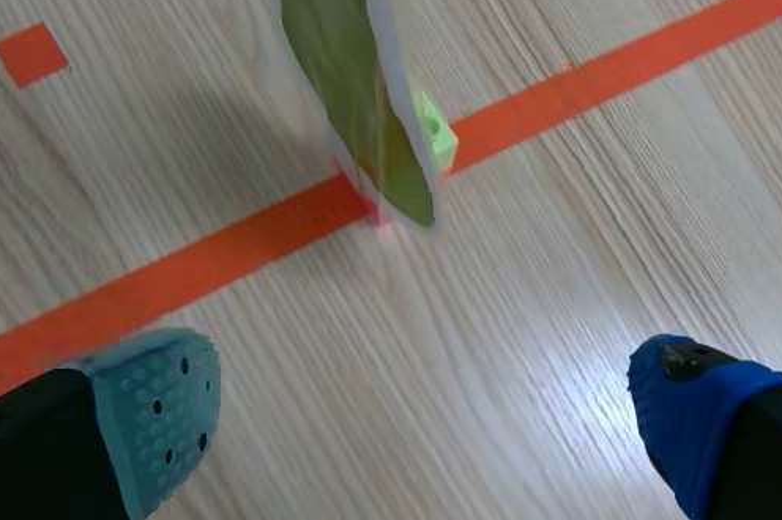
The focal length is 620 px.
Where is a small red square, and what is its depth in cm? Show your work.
Location: (29, 52)
Edges: (5, 66), (56, 41)
Size in pixels = √((56 − 5)² + (66 − 41)²) = 57 px
Real size ≈ 2.0 cm
Depth = focal length × real size ÷ size in pixels = 620 × 2.0 ÷ 57 = 21.8 cm
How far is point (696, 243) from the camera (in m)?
0.276
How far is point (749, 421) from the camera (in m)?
0.091
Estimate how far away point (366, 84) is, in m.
0.157
